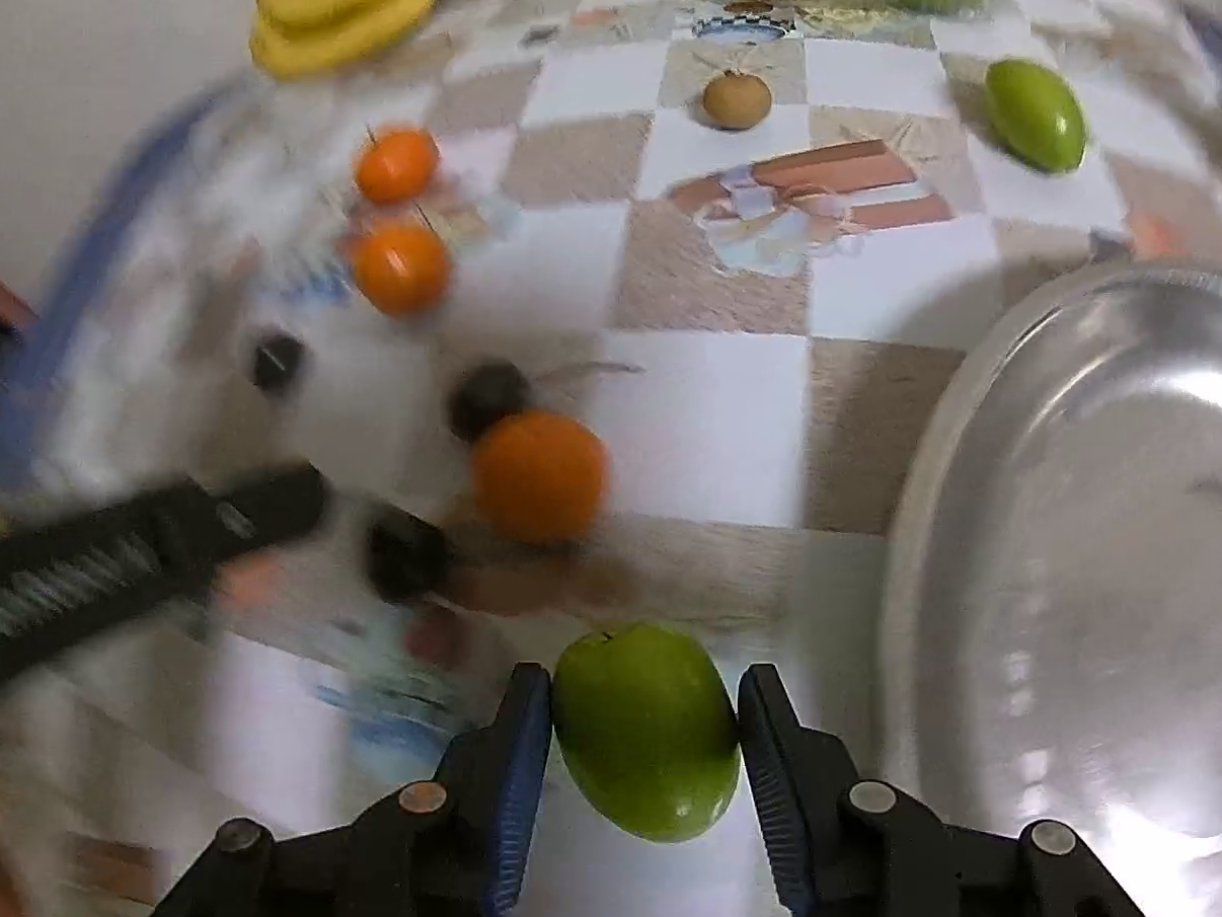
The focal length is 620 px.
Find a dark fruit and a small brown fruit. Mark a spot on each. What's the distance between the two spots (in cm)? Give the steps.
Dark fruit: at (491, 390), depth: about 18.2 cm
Small brown fruit: at (740, 97), depth: about 19.6 cm
Gap across the image: about 14.9 cm
Depth gap = 19.6 - 18.2 = 1.4 cm
Total distance = sqrt(gap across the image^2 + depth gap^2) = sqrt(14.9^2 + 1.4^2) = 15.0 cm
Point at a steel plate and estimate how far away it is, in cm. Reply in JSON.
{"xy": [1161, 628], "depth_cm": 12.9}
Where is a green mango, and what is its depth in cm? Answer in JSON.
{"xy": [1033, 106], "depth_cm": 15.8}
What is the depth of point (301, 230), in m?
0.268
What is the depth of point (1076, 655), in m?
0.135
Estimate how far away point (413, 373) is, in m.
0.215
